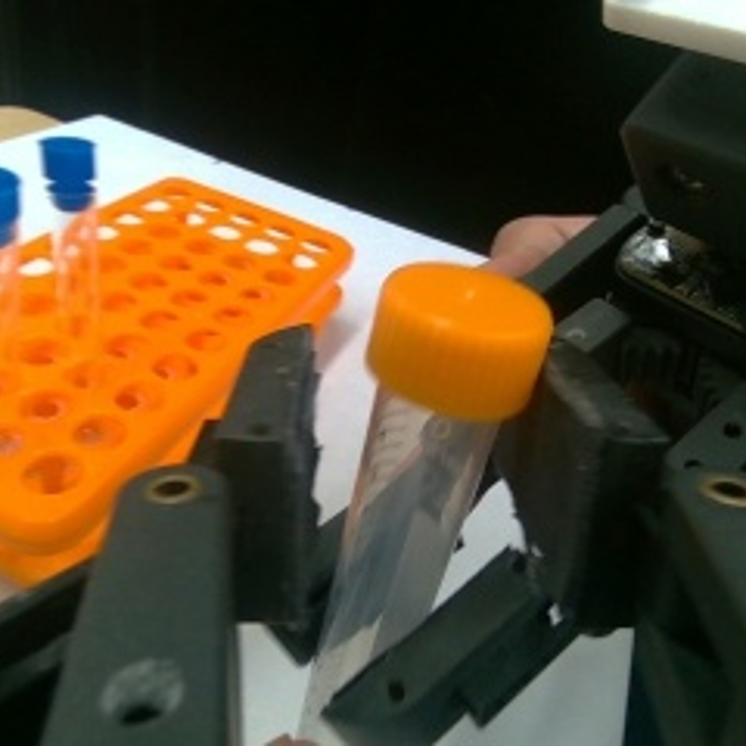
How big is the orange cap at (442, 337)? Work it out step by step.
True size ≈ 2.2 cm
Endpoints: (374, 320), (542, 362)
Apparent size = sqrt((542 - 374)^2 + (362 - 320)^2) = 173 px
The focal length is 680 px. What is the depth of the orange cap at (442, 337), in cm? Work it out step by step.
Distance = focal length * true size / apparent size = 680 * 2.2 / 173 = 8.6 cm
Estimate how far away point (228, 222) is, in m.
0.367
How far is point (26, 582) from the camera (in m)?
0.215
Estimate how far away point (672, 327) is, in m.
0.135
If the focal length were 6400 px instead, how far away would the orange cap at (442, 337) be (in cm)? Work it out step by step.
Distance = focal length * true size / apparent size = 6400 * 2.2 / 173 = 81.4 cm
